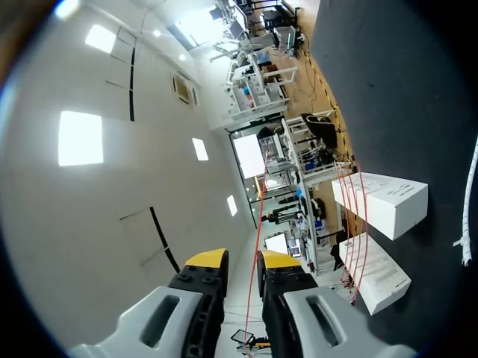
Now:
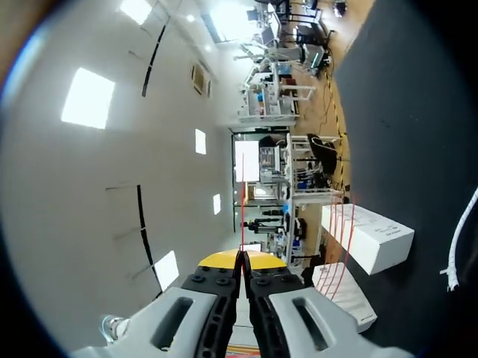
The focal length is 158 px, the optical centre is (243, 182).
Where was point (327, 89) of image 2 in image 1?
[309, 66]
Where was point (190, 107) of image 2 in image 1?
[180, 118]
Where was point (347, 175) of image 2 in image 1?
[350, 145]
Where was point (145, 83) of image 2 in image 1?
[131, 108]
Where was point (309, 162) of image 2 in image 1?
[311, 142]
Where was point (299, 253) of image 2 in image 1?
[324, 232]
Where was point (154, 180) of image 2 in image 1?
[166, 198]
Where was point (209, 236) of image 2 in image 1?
[232, 238]
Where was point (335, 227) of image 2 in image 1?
[349, 200]
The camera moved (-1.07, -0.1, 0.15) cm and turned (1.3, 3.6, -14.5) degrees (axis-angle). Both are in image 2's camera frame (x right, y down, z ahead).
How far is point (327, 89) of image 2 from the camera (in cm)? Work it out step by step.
Same point in image 1: (309, 66)
Lens distortion: too large to triangulate
Estimated depth ≈ 185.1 cm
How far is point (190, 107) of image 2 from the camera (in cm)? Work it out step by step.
Same point in image 1: (180, 118)
Lens distortion: too large to triangulate
Estimated depth ≈ 306.3 cm
